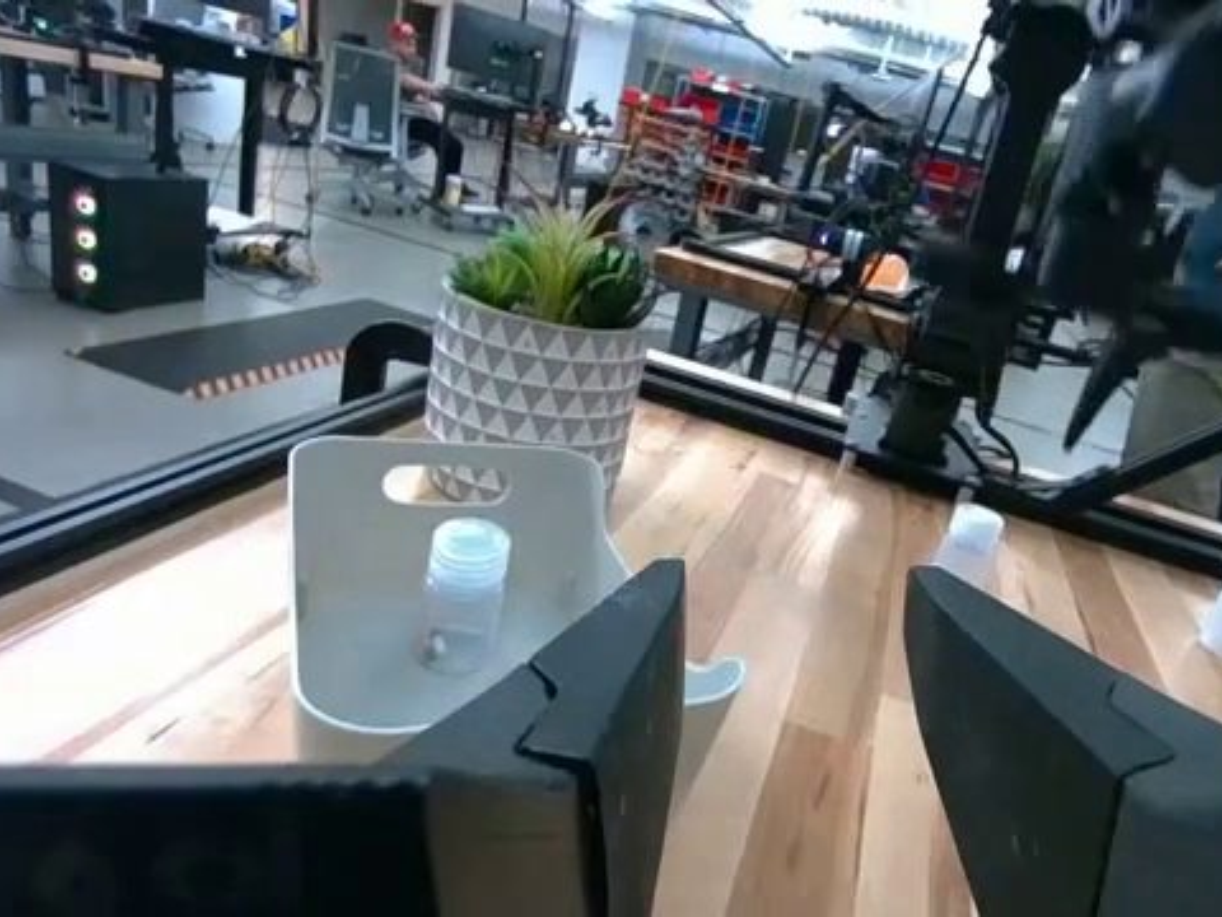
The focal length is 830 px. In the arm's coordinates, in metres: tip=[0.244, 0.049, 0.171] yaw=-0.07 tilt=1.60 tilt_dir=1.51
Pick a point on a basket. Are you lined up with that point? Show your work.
Basket: at (372, 696)
Spot straight below the gripper: below the picture
Offset right in the picture ~ -0.124 m
Offset up in the picture ~ 0.199 m
Picture right, in the arm's axes = (cos(yaw), sin(yaw)) = (cos(-0.07), sin(-0.07)) = (0.998, -0.070)
Picture up, in the arm's axes = (-sin(yaw), cos(yaw)) = (0.070, 0.998)
Move = offset right * picture right + offset up * picture up = -0.124 * (0.998, -0.070) + 0.199 * (0.070, 0.998) = (-0.110, 0.207) m
Goal = tip + move = (0.244, 0.049) + (-0.110, 0.207) = (0.134, 0.256) m
Length of the move = sqrt((-0.110)**2 + 0.207**2) = 0.234 m
Lined up (within 0.02 m)? 0.234 >= 0.02, so no
